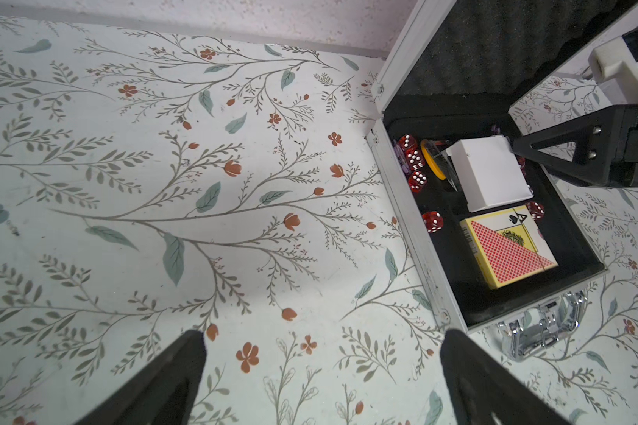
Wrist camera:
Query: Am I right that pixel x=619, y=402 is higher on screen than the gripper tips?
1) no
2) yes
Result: 1
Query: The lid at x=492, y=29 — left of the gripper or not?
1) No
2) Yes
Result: 1
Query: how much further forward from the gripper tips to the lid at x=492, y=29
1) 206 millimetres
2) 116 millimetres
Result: 1
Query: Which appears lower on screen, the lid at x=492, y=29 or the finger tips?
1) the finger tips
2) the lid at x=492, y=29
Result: 1
